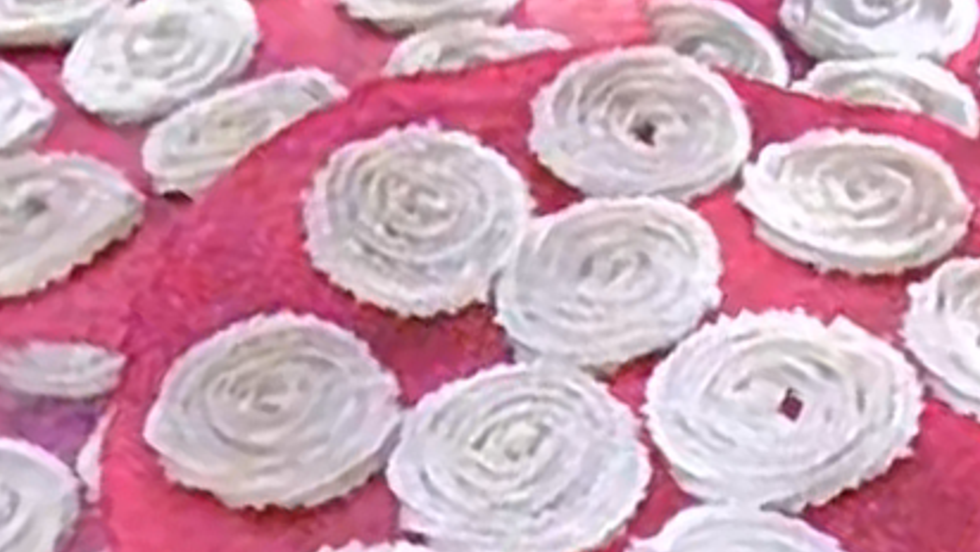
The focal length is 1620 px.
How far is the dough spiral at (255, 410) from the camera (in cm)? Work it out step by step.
Edges: (146, 415), (401, 414)
Physical size ≈ 8.4 cm
Size in pixels = √((401 − 146)² + (415 − 414)²) = 255 px
Depth = focal length × physical size / size in pixels = 1620 × 8.4 / 255 = 53.4 cm
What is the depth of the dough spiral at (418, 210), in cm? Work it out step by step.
Edges: (303, 215), (533, 215)
Physical size ≈ 8.3 cm
Size in pixels = 533 − 303 = 230 px
Depth = focal length × physical size / size in pixels = 1620 × 8.3 / 230 = 58.5 cm
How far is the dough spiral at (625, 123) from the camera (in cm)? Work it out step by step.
Edges: (529, 125), (751, 125)
Physical size ≈ 8.5 cm
Size in pixels = 751 − 529 = 222 px
Depth = focal length × physical size / size in pixels = 1620 × 8.5 / 222 = 62.0 cm
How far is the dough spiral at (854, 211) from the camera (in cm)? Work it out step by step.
Edges: (740, 185), (971, 220)
Physical size ≈ 8.6 cm
Size in pixels = √((971 − 740)² + (220 − 185)²) = 234 px
Depth = focal length × physical size / size in pixels = 1620 × 8.6 / 234 = 59.5 cm
